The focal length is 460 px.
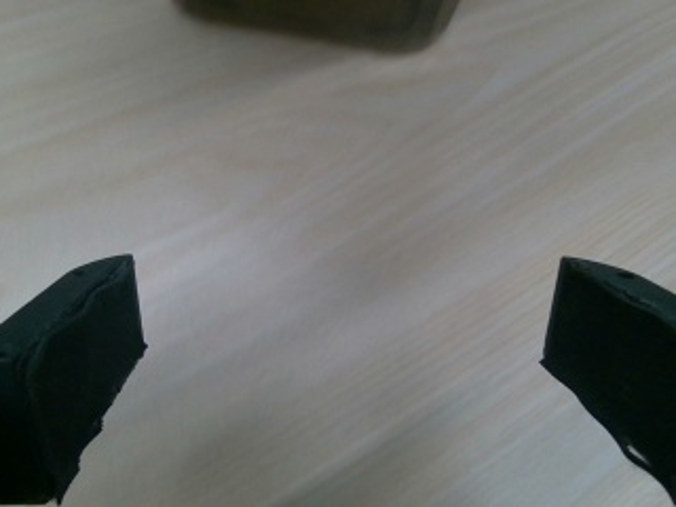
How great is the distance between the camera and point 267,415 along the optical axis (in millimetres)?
125

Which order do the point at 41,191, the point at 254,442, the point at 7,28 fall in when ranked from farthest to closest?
the point at 7,28 → the point at 41,191 → the point at 254,442

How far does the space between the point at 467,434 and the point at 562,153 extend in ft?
0.369

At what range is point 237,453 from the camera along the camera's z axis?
119mm

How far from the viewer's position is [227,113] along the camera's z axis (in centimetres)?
17.4

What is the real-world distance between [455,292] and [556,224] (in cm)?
4.7

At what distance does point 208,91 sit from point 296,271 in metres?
0.086

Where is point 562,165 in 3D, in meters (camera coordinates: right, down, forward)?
(0.083, -0.033, 0.176)

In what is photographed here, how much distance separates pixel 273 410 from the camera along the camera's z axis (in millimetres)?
125

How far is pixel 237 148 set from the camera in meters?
0.166

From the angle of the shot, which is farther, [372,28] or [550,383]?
[372,28]

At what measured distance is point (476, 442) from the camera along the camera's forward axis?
127 mm

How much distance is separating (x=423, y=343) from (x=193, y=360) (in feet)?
0.222

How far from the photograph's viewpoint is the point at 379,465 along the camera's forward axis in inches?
4.80

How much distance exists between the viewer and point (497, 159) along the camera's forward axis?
0.573 feet

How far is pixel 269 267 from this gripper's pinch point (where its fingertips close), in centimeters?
3.9

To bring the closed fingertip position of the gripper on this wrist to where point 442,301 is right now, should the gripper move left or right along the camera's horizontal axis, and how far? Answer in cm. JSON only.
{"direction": "right", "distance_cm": 3.2}

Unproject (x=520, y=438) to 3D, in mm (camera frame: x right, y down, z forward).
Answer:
(50, 51, 129)

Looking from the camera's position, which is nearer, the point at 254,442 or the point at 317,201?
the point at 254,442

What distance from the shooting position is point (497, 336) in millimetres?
142

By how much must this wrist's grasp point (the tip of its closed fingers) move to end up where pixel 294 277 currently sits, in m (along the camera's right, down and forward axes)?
(-0.014, 0.000, 0.031)

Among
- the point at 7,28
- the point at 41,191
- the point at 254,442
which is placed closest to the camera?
the point at 254,442

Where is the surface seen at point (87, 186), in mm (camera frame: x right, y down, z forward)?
(-87, -23, 153)

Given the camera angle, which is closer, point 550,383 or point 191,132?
point 550,383

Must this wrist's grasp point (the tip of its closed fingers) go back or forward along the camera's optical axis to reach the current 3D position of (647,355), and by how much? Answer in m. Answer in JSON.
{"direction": "back", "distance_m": 0.040}

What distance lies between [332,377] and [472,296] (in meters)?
0.051

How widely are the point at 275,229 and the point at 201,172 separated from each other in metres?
0.035
